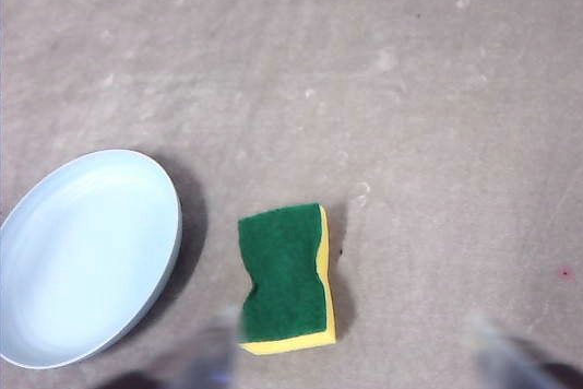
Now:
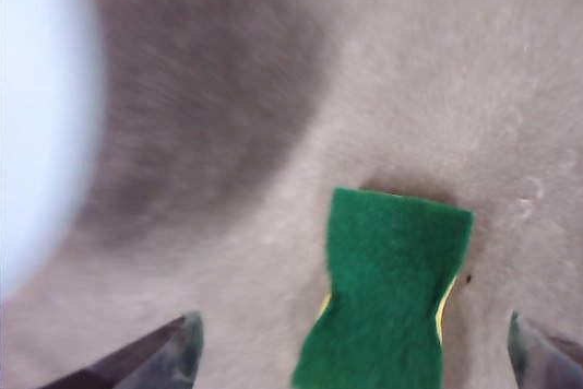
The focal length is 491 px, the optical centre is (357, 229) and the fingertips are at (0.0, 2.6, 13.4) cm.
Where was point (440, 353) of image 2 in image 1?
[319, 284]
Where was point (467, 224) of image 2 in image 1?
[317, 210]
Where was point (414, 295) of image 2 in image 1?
[295, 258]
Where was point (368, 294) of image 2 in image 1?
[270, 269]
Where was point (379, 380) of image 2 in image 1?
[285, 312]
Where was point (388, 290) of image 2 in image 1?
[280, 261]
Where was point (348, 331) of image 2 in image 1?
[263, 294]
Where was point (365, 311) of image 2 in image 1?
[271, 278]
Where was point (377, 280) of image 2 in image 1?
[273, 259]
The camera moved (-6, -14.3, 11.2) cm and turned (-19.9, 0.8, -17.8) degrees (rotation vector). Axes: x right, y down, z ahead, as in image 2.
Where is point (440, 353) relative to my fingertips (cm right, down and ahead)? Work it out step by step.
Match in image 1: (319, 284)
Lens distortion: small
Corrected for the turn = (319, 284) rotated by (19.9, -0.8, 17.8) degrees = (323, 98)
Disparity in y = 98 - 353 = -255 px
Pixels from centre = 98 - 229 = -131 px
Depth = (focal length * move down - pixels from centre * move ahead) / disparity = (491 * (-14.3) - (-131) * 11.2) / (-255) = (-7021.3 - (-1467.2)) / (-255) = -5554.1 / (-255) = 21.8 cm
Right of the camera = (x - centre x) * depth / focal length = (440 - 357) * 21.8 / 491 = 3.7 cm
Down from the camera = (y - centre y) * depth / focal length = (353 - 229) * 21.8 / 491 = 5.5 cm
Offset = (right, down, depth) - fingertips = (3.7, 5.5, 21.8) - (0.0, 2.6, 13.4) = (3.7, 2.9, 8.4) cm
Between the fingers? no
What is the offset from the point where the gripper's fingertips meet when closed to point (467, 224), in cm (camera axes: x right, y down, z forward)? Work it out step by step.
Match in image 1: (317, 210)
Lens distortion: small
Corrected for the turn = (317, 210) rotated by (19.9, -0.8, 17.8) degrees = (343, 18)
Disparity in y = 18 - 224 = -206 px
Pixels from centre = 18 - 229 = -211 px
Depth = (focal length * move down - pixels from centre * move ahead) / disparity = (491 * (-14.3) - (-211) * 11.2) / (-206) = (-7021.3 - (-2363.2)) / (-206) = -4658.1 / (-206) = 22.6 cm
Right of the camera = (x - centre x) * depth / focal length = (467 - 357) * 22.6 / 491 = 5.1 cm
Down from the camera = (y - centre y) * depth / focal length = (224 - 229) * 22.6 / 491 = -0.2 cm
Offset = (right, down, depth) - fingertips = (5.1, -0.2, 22.6) - (0.0, 2.6, 13.4) = (5.1, -2.8, 9.2) cm
Between the fingers? no
